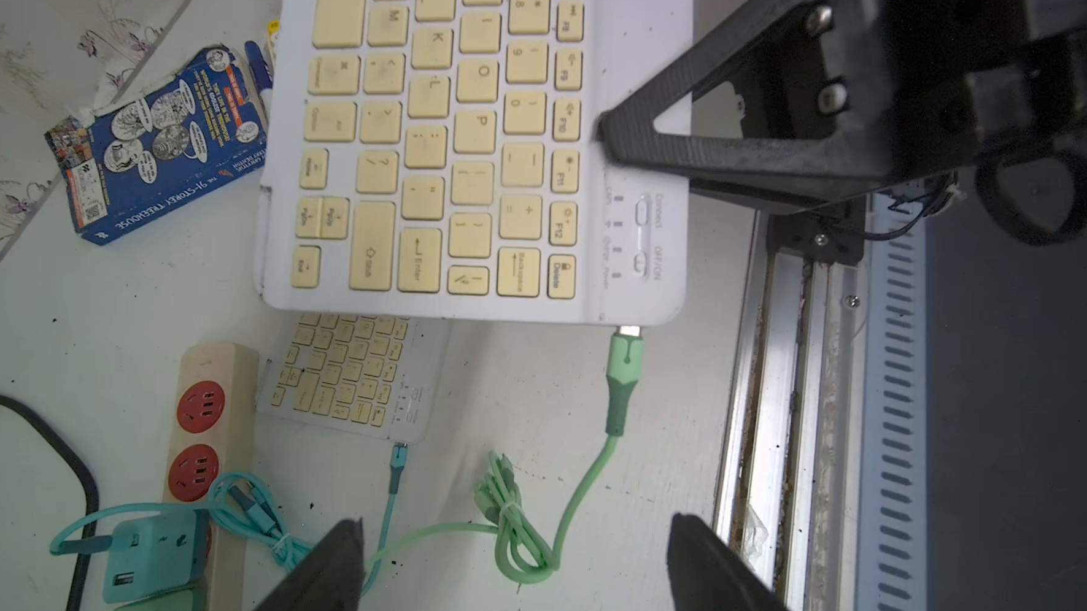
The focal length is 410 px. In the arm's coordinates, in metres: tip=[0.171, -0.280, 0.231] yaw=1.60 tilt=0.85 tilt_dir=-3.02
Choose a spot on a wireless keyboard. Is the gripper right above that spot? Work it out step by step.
Wireless keyboard: pixel (353, 370)
Spot straight below the gripper: (555, 497)
Error right in the image: about -0.164 m
Error up in the image: about 0.093 m
Image right, in the arm's axes = (cos(yaw), sin(yaw)) = (cos(1.60), sin(1.60)) = (-0.029, 1.000)
Image up, in the arm's axes = (-sin(yaw), cos(yaw)) = (-1.000, -0.029)
Move = error right * image right + error up * image up = -0.164 * (-0.029, 1.000) + 0.093 * (-1.000, -0.029) = (-0.088, -0.167) m
New position = tip + move = (0.171, -0.280) + (-0.088, -0.167) = (0.083, -0.447) m
Distance to move = sqrt((-0.088)^2 + (-0.167)^2) = 0.189 m
Lined up (within 0.02 m)? 0.189 >= 0.02, so no
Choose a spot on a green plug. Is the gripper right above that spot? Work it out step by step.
Green plug: pixel (623, 367)
Spot straight below the gripper: (555, 497)
Error right in the image: about 0.030 m
Error up in the image: about 0.042 m
Image right, in the arm's axes = (cos(yaw), sin(yaw)) = (cos(1.60), sin(1.60)) = (-0.029, 1.000)
Image up, in the arm's axes = (-sin(yaw), cos(yaw)) = (-1.000, -0.029)
Move = error right * image right + error up * image up = 0.030 * (-0.029, 1.000) + 0.042 * (-1.000, -0.029) = (-0.043, 0.029) m
New position = tip + move = (0.171, -0.280) + (-0.043, 0.029) = (0.128, -0.251) m
Distance to move = sqrt((-0.043)^2 + 0.029^2) = 0.052 m
Lined up (within 0.02 m)? 0.052 >= 0.02, so no
